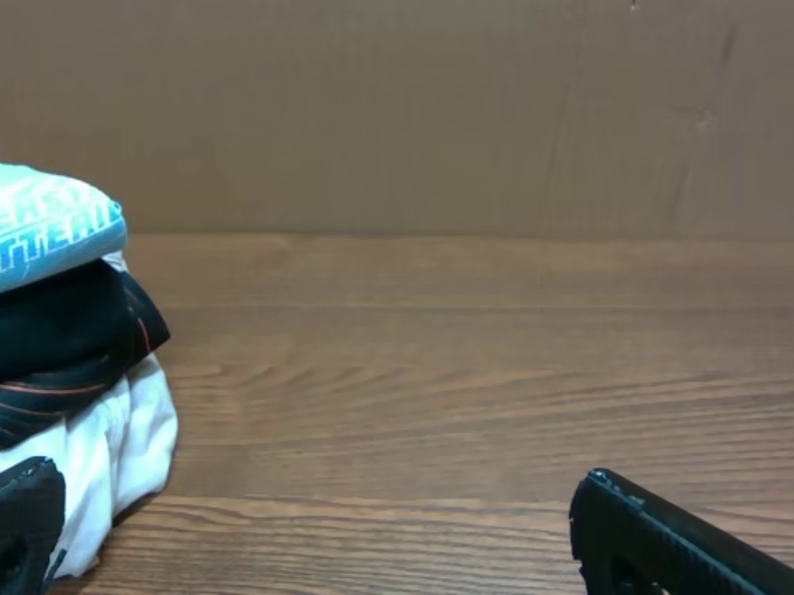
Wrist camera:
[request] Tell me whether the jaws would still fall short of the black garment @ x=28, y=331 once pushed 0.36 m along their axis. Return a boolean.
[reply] false
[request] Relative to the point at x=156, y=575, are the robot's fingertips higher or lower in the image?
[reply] higher
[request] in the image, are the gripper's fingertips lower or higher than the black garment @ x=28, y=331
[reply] lower
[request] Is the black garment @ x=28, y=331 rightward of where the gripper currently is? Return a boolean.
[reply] false
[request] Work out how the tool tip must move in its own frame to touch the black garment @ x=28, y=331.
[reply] 0.141 m left, 0.055 m down, 0.153 m forward
